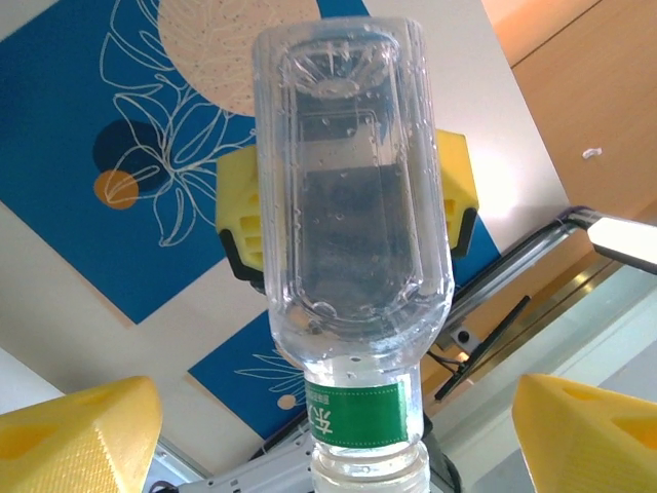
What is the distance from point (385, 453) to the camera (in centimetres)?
11.8

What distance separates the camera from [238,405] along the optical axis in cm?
77.7

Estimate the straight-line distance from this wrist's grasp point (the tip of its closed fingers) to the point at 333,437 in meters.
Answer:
0.035

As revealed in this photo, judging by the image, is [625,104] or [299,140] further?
[625,104]

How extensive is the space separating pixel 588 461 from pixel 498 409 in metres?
2.621

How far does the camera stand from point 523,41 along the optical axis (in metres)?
0.864

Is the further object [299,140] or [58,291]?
[58,291]

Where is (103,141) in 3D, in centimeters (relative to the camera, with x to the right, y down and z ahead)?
(-33.1, -15.3, 58.7)

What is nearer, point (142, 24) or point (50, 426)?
point (50, 426)

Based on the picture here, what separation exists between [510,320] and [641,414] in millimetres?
648

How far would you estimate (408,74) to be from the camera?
0.116 metres

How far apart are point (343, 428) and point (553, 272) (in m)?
1.096

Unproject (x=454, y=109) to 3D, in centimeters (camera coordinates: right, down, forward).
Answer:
(22.2, -24.3, 71.5)

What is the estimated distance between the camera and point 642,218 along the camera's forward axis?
1.095 metres

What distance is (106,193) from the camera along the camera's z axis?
607mm

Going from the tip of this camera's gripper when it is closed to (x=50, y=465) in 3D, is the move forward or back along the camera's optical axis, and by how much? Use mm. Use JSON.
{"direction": "back", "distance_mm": 33}

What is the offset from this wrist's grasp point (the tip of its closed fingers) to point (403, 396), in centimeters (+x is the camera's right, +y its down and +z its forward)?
(2.1, 1.0, 2.6)

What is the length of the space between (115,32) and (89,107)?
0.109m

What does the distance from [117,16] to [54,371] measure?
22.03 inches

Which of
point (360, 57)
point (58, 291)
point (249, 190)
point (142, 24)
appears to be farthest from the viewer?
point (58, 291)

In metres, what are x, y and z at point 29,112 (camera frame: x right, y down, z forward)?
(-0.415, -0.184, 0.553)

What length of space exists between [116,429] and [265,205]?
0.217 feet

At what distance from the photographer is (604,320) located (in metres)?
2.291

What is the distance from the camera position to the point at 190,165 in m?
0.629

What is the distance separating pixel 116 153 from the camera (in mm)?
596

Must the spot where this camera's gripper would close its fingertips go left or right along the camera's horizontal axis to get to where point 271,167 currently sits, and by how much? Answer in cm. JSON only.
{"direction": "left", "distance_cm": 1.8}

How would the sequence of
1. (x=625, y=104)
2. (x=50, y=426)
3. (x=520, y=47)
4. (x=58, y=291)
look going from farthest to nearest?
(x=625, y=104) > (x=520, y=47) > (x=58, y=291) > (x=50, y=426)
